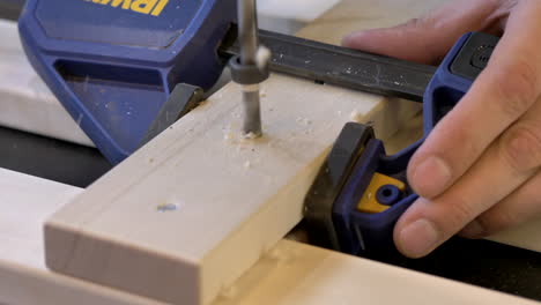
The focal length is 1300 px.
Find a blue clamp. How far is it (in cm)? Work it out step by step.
Location: (377, 176)
Edge pixels: (319, 245), (486, 35)
Size in the image = sqrt((486 - 319)^2 + (245 - 35)^2) = 268 px
Real size ≈ 9.4 cm
Depth = focal length * real size / size in the image = 1300 * 9.4 / 268 = 45.6 cm
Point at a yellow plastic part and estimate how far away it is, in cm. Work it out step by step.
Location: (372, 190)
Edge pixels: (361, 210), (392, 178)
Size in the image = sqrt((392 - 361)^2 + (210 - 178)^2) = 45 px
Real size ≈ 1.6 cm
Depth = focal length * real size / size in the image = 1300 * 1.6 / 45 = 46.2 cm
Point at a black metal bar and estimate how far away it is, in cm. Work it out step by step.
Location: (340, 65)
Edge pixels: (224, 42), (425, 83)
Size in the image = sqrt((425 - 224)^2 + (83 - 42)^2) = 205 px
Real size ≈ 8.3 cm
Depth = focal length * real size / size in the image = 1300 * 8.3 / 205 = 52.6 cm
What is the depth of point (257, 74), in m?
0.436
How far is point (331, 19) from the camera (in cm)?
61.0
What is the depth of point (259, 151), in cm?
45.3
